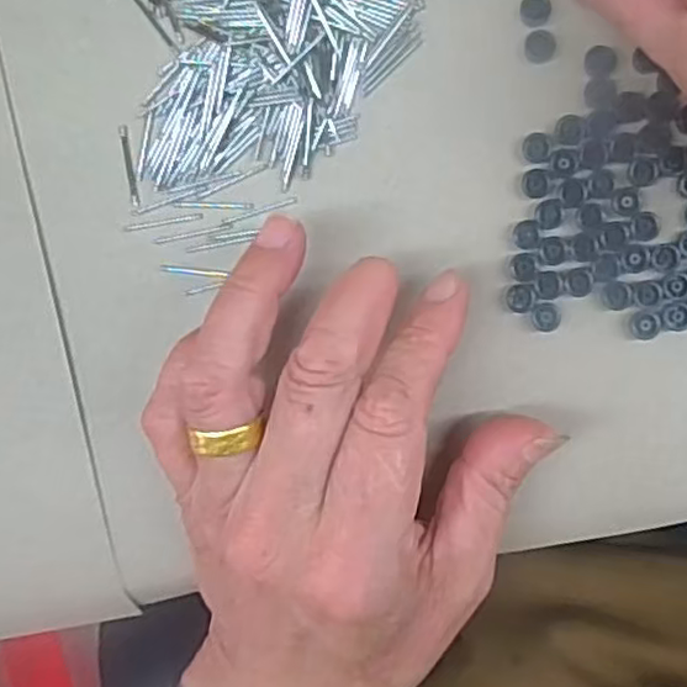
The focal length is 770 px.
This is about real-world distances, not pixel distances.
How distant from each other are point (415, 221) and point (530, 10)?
0.072 m

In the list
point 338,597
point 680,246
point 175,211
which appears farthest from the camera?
point 175,211

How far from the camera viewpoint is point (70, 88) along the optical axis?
0.254 meters

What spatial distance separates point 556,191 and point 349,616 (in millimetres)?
134

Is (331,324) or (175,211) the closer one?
(331,324)

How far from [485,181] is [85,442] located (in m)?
0.152

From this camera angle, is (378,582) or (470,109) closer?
(378,582)

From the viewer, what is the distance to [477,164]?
0.235 metres

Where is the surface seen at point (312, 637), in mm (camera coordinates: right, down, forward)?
(-7, 77, 209)

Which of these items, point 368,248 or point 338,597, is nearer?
point 338,597

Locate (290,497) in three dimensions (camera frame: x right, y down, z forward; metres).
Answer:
(-0.012, 0.039, 0.199)

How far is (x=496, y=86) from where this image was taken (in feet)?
0.758

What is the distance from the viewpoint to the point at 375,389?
7.86 inches

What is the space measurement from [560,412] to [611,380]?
0.019 m

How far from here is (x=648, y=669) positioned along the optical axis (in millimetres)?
266

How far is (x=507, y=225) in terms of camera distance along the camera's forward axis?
23.6 cm

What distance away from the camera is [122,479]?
0.271 meters

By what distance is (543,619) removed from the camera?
0.275 m

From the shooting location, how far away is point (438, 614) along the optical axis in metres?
0.220

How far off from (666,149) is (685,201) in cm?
1.7

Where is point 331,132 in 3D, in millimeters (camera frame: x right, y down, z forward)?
(-2, -65, 239)

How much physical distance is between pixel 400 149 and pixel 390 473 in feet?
0.336

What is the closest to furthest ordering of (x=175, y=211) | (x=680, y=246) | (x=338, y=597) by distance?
1. (x=338, y=597)
2. (x=680, y=246)
3. (x=175, y=211)
